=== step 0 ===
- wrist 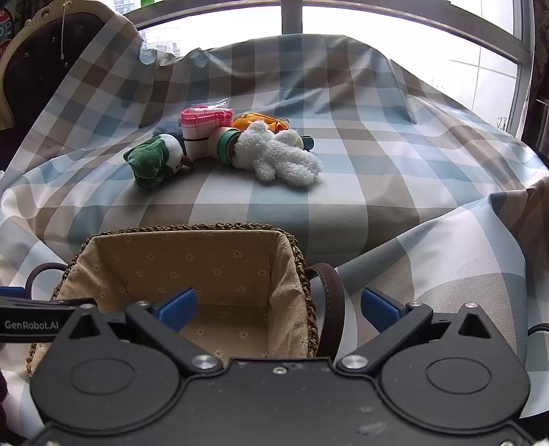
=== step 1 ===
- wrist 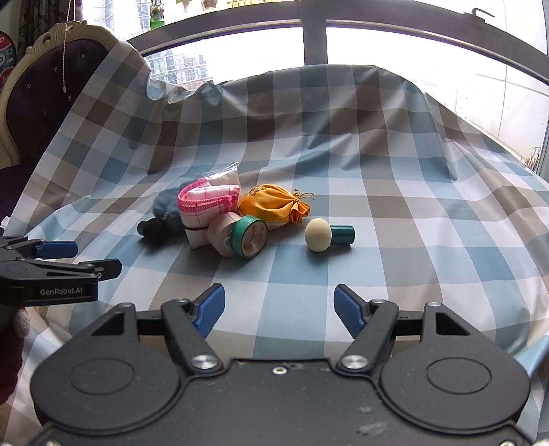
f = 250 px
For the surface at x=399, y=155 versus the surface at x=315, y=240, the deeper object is the surface at x=399, y=155.
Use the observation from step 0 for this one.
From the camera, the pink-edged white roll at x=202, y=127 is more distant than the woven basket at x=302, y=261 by 11.6cm.
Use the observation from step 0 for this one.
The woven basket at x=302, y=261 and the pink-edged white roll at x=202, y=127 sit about 23.6cm from each other.
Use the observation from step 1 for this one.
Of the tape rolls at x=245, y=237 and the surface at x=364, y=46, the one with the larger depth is the surface at x=364, y=46.
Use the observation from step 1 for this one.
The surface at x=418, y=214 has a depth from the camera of 34.1cm.
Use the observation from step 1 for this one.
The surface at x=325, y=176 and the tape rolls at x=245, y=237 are 23.6cm apart.
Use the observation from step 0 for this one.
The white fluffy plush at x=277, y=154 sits 29.3cm from the camera.
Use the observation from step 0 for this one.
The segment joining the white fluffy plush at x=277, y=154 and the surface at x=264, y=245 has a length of 11.7cm.
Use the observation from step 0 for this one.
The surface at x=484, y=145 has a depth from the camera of 35.3cm.
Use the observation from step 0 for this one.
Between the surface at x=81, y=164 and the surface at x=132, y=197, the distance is 27.2cm.
